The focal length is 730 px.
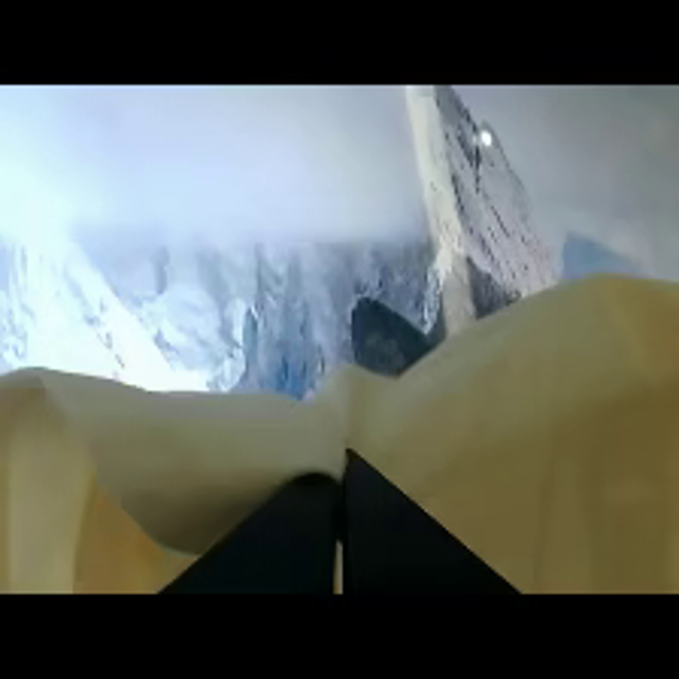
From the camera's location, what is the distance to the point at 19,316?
0.293 meters

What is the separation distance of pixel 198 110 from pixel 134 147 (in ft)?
0.135

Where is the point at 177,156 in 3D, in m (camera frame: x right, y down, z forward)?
(-0.066, -0.093, 0.345)

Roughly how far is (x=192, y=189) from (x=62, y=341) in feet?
0.319

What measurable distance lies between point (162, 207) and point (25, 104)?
71 millimetres

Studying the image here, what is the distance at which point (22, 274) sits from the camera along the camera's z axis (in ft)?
0.977

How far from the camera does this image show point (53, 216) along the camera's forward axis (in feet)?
1.014

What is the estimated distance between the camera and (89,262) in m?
0.313

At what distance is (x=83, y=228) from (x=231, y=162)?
8.4 centimetres

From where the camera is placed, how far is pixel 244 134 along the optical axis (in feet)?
1.203

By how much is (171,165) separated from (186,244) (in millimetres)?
39

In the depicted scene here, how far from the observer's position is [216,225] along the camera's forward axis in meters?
0.347

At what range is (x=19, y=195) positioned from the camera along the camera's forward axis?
304 millimetres

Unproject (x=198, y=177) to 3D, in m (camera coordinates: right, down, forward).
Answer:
(-0.056, -0.083, 0.348)

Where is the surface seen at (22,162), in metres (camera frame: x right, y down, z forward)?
(-0.124, -0.080, 0.307)

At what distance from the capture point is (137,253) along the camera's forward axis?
1.065 feet

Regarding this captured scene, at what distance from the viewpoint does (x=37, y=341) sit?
0.294 m
